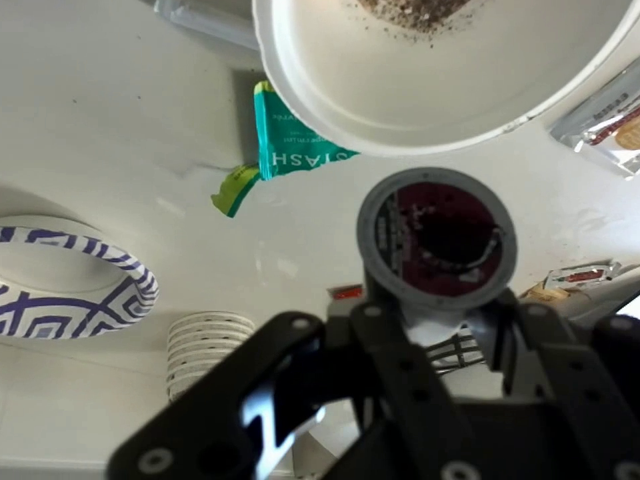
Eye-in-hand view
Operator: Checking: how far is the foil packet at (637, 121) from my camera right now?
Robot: 30.8 centimetres
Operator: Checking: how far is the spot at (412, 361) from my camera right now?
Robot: 9.8 centimetres
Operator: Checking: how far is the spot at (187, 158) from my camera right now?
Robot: 30.5 centimetres
